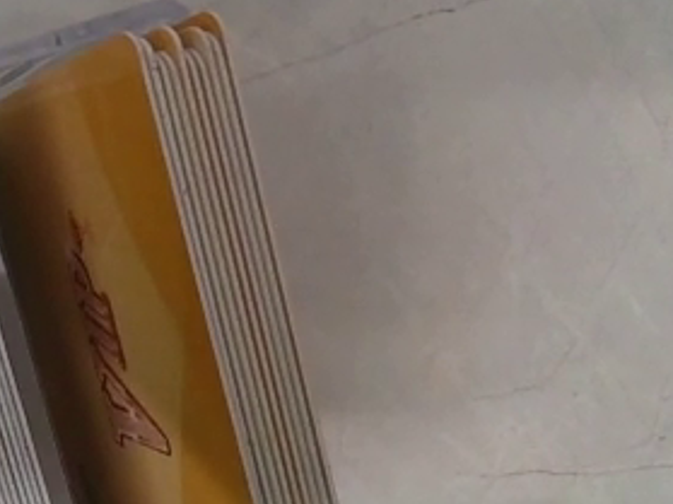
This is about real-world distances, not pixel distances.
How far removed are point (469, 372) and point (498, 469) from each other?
20mm

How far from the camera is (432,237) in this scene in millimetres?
178

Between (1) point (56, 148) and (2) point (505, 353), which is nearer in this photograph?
(1) point (56, 148)

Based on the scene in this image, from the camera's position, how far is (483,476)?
18.4 centimetres

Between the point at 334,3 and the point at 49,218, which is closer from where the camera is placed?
the point at 49,218

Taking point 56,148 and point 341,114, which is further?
point 341,114

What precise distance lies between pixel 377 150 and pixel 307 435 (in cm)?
7.7

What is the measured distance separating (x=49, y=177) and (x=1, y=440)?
0.035m

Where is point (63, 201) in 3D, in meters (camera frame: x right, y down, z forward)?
(-0.035, -0.006, 0.119)

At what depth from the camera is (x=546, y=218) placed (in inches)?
7.00

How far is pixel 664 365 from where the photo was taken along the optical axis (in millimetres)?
181

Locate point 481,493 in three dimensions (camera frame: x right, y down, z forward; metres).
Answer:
(0.028, 0.047, 0.184)

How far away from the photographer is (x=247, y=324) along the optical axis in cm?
10.7

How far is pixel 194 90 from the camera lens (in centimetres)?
10.3

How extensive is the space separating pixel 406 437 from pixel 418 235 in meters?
0.039

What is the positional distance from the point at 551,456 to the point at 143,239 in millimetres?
106

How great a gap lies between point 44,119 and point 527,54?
92mm

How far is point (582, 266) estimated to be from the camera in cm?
17.9

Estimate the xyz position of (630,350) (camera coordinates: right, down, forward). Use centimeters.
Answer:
(5.5, 1.9, 18.1)

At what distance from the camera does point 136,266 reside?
0.366ft

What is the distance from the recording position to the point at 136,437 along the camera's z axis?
0.122 meters
